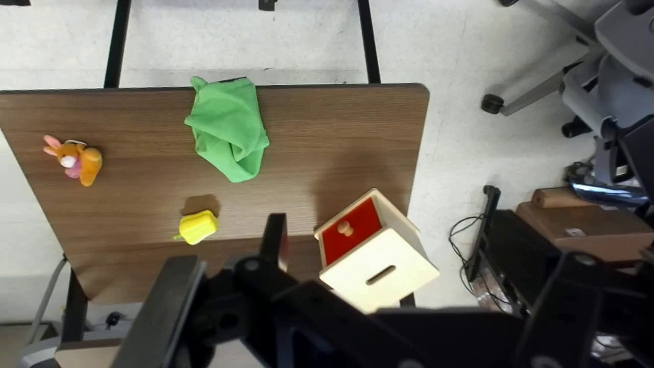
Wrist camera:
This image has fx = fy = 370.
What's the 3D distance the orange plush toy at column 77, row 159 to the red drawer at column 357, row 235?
43 centimetres.
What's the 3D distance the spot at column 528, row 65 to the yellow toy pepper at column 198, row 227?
117 centimetres.
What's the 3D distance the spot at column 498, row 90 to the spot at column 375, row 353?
140 centimetres.
